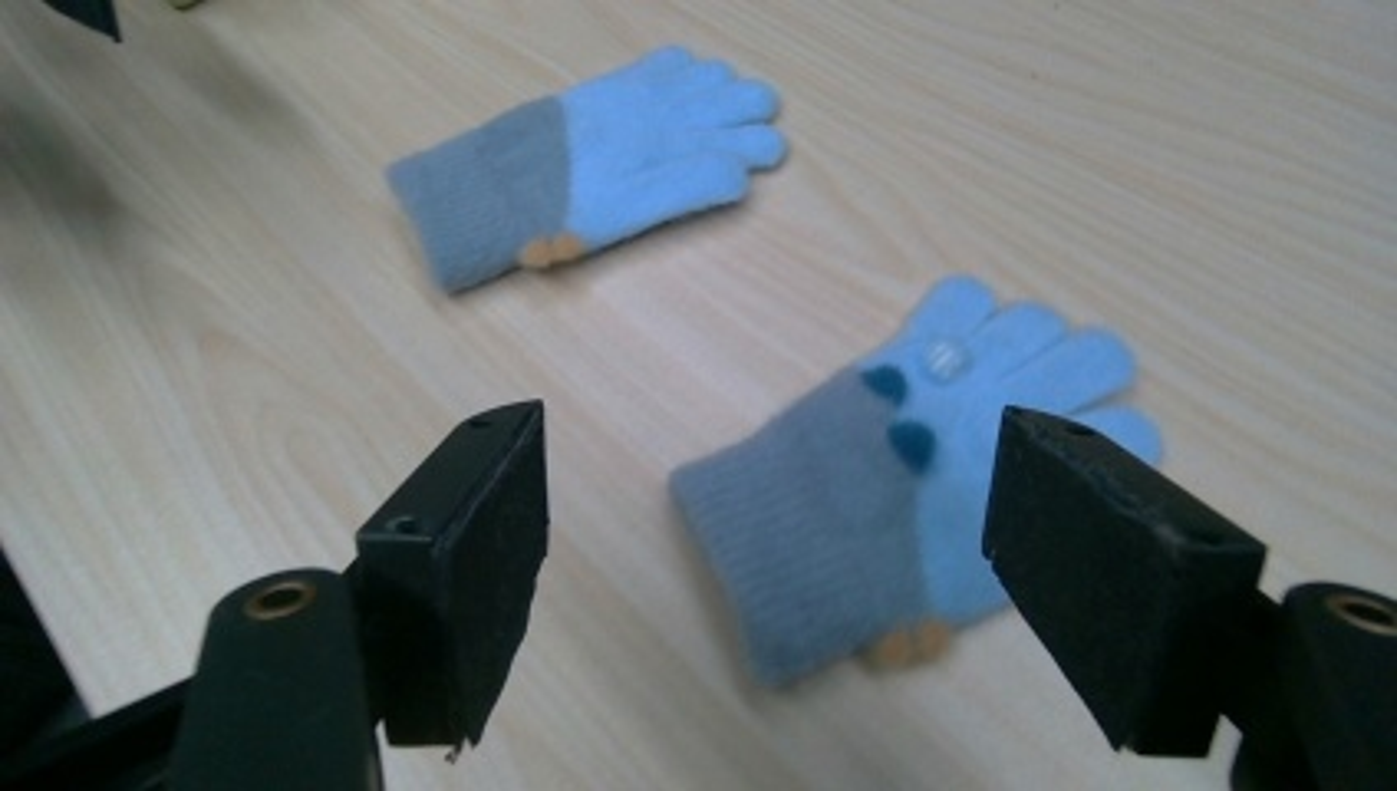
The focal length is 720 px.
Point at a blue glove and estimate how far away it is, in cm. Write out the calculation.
Location: (627, 153)
Opposite edges: (419, 238), (777, 93)
Apparent size = sqrt((777 - 419)^2 + (238 - 93)^2) = 386 px
Physical size ≈ 13.7 cm
Depth = focal length * physical size / apparent size = 720 * 13.7 / 386 = 25.6 cm
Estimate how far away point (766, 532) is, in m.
0.171
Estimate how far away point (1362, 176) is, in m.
0.242
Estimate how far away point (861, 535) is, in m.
0.171
